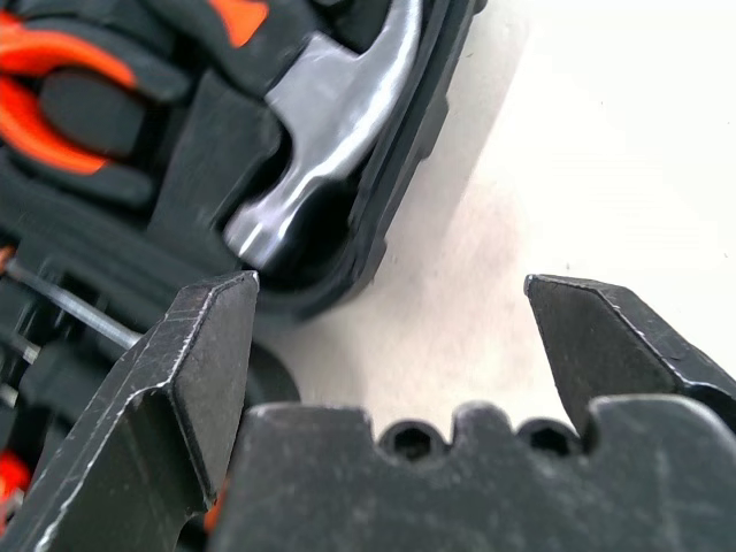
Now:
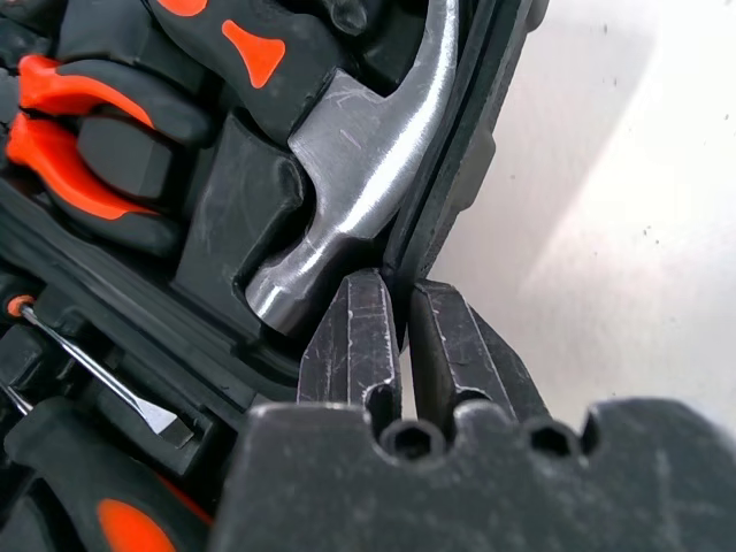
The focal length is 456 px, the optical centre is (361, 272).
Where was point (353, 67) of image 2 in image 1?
moved
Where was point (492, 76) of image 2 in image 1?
moved
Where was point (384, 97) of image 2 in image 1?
moved
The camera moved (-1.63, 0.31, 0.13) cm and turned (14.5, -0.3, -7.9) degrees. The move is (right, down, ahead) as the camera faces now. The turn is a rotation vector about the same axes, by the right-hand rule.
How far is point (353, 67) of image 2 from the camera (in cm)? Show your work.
In image 1: it moved, so can't triangulate
Depth by eye ≈ 9.5 cm
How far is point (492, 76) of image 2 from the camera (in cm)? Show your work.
In image 1: it moved, so can't triangulate
Depth by eye ≈ 8.3 cm
